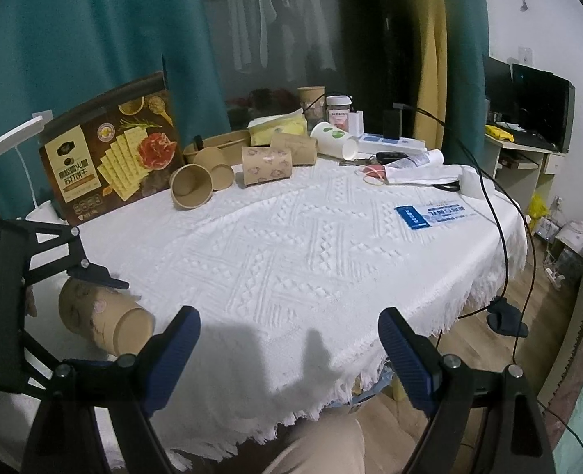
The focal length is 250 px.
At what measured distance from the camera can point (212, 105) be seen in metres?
0.537

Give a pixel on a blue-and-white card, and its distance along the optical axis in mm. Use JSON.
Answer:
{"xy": [432, 215], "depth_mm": 305}

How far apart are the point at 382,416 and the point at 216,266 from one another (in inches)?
31.64

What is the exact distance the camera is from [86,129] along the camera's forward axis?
1.159 ft

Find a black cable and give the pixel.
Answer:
(498,223)

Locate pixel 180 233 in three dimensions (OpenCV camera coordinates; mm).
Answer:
(-164, -6, 348)

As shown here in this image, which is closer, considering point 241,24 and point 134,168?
point 134,168

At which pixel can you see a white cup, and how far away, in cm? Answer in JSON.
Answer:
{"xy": [335, 139], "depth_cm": 45.9}

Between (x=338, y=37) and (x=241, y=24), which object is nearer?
(x=241, y=24)

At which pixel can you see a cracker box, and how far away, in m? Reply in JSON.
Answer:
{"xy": [116, 157], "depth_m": 0.417}

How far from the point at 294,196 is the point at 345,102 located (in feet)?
1.084

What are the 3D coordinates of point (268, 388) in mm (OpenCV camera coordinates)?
(-17, 112, 162)

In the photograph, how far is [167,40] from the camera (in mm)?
396

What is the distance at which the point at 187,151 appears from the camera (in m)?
0.553

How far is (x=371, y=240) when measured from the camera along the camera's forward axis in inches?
11.12

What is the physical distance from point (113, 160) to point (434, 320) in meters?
0.617

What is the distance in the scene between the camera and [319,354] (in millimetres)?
181

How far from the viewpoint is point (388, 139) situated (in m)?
0.499

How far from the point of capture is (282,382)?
0.541ft

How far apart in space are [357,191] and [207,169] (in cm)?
25.9

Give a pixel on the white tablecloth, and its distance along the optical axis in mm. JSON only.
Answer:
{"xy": [305, 260], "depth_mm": 272}
